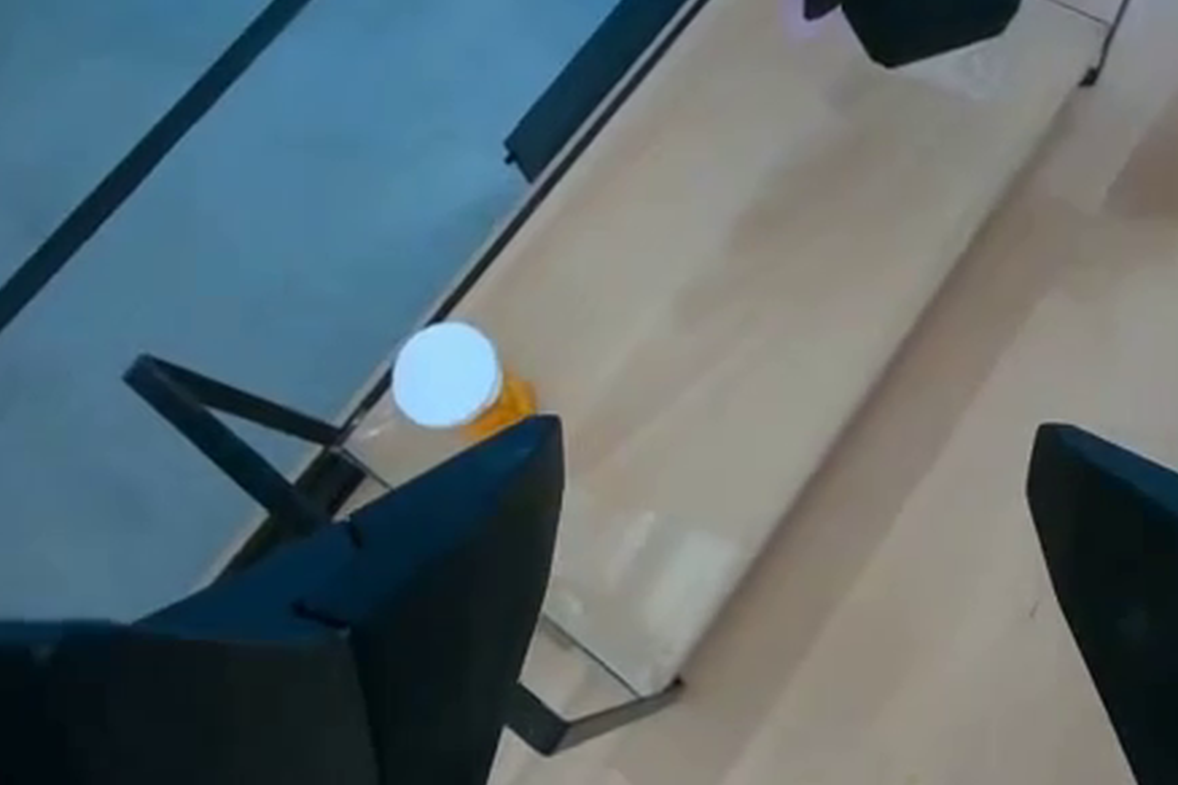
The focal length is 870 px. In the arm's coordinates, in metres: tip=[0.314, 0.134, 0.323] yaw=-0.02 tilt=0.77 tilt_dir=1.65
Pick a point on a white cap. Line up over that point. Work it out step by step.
White cap: at (447, 375)
Spot straight below the gripper: (815, 639)
Offset right in the picture ≈ -0.149 m
Offset up in the picture ≈ 0.099 m
Picture right, in the arm's axes = (cos(yaw), sin(yaw)) = (cos(-0.02), sin(-0.02)) = (1.000, -0.020)
Picture up, in the arm's axes = (-sin(yaw), cos(yaw)) = (0.020, 1.000)
Move = offset right × picture right + offset up × picture up = -0.149 × (1.000, -0.020) + 0.099 × (0.020, 1.000) = (-0.147, 0.102) m
Target = tip + move = (0.314, 0.134) + (-0.147, 0.102) = (0.167, 0.236) m
Length of the move = √((-0.147)² + 0.102²) = 0.179 m
Already lined up (within 0.02 m)? 0.179 ≥ 0.02, so no
